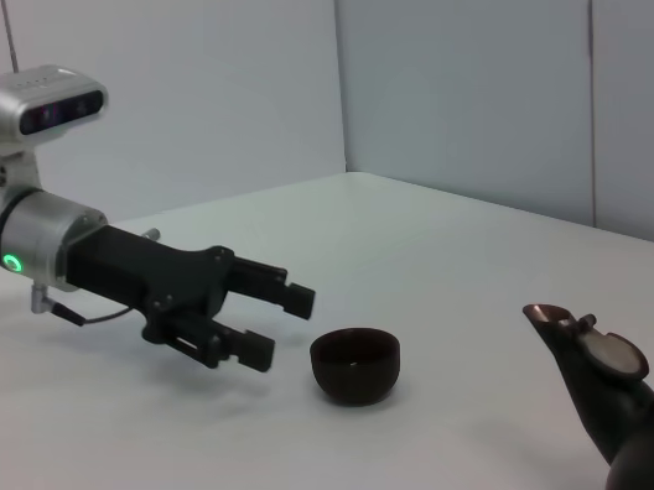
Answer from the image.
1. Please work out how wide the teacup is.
4.8 centimeters
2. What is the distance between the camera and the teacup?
44.4 centimeters
